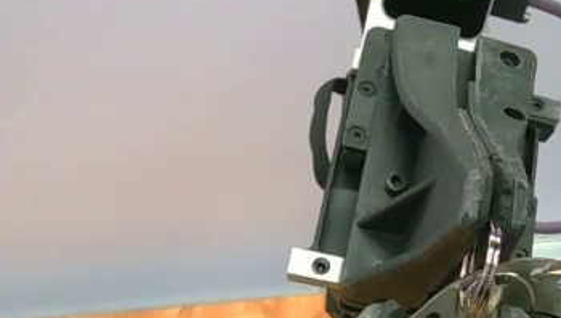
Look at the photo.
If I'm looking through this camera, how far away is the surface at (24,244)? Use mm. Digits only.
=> 972
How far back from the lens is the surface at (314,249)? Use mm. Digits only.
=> 231
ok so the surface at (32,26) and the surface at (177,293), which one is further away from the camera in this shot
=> surface at (177,293)
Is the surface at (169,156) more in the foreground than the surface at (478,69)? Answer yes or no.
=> no
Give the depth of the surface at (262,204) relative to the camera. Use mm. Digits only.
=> 915
